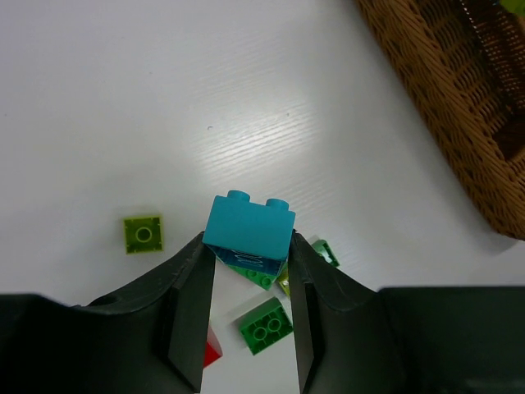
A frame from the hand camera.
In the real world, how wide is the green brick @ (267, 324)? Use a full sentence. The green brick @ (267, 324) has a width of 0.045 m.
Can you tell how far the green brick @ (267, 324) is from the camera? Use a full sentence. From where the picture was taken, the green brick @ (267, 324) is about 0.309 m away.
